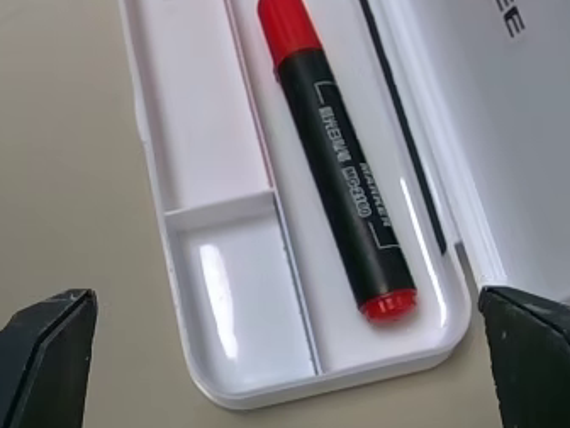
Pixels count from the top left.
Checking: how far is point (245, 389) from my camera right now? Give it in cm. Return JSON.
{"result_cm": 20.1}

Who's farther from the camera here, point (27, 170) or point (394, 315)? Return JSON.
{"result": "point (27, 170)"}

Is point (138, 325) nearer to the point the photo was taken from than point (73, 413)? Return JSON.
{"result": false}

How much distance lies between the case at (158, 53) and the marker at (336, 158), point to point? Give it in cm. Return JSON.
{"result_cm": 8.3}

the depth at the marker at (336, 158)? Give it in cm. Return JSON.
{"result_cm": 21.8}

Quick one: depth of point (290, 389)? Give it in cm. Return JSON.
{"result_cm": 19.5}

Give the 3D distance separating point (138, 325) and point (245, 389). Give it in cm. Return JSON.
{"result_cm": 4.1}

